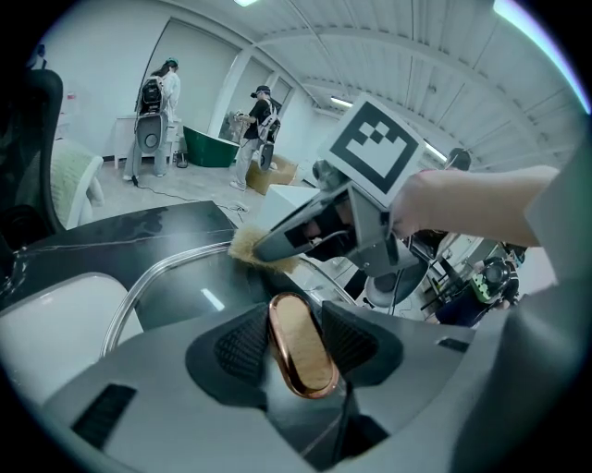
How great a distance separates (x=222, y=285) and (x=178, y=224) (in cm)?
13.0

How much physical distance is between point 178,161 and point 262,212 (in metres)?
2.210

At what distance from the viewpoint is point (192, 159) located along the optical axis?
220.4cm

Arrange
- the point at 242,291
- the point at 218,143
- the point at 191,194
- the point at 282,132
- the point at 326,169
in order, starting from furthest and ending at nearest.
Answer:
the point at 282,132
the point at 218,143
the point at 191,194
the point at 242,291
the point at 326,169

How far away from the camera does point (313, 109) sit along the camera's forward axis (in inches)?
151.55

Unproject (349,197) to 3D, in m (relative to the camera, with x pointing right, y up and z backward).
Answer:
(0.040, 0.029, -0.097)

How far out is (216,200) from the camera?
1.683m

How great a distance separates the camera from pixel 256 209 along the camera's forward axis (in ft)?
6.443

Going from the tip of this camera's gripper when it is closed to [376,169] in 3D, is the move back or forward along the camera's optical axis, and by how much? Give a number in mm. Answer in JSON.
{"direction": "back", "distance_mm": 27}

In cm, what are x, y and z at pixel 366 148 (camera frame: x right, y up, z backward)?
(5.0, 6.1, -8.1)

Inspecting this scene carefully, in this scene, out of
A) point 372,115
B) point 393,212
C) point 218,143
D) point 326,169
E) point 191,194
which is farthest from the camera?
point 218,143

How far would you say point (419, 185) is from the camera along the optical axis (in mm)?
90

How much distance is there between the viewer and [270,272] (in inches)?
7.91

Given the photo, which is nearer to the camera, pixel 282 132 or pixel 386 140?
pixel 386 140

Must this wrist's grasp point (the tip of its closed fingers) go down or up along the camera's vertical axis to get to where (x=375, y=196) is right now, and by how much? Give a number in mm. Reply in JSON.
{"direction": "up", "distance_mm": 81}

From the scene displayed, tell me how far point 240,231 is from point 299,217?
8.2 centimetres

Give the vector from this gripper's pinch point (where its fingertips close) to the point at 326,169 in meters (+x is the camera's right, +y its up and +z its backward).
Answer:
(0.025, 0.122, -0.024)

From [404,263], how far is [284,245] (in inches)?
5.05

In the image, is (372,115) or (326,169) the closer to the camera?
(372,115)

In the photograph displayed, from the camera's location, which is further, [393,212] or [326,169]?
[326,169]

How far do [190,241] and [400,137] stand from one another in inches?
10.40

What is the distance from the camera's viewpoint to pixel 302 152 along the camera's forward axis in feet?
16.143

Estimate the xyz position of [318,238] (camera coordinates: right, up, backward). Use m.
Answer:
(0.022, -0.003, -0.130)

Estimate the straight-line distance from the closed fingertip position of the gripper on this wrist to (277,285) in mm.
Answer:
89

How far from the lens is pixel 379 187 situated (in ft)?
0.282

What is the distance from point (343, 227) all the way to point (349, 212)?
17mm

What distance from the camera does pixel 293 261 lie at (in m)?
0.168
